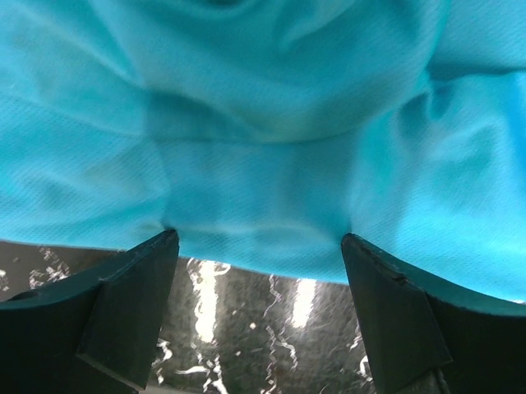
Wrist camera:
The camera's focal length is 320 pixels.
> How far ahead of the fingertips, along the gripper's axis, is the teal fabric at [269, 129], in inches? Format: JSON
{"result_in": 0.6}
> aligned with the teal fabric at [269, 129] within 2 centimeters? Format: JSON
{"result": false}
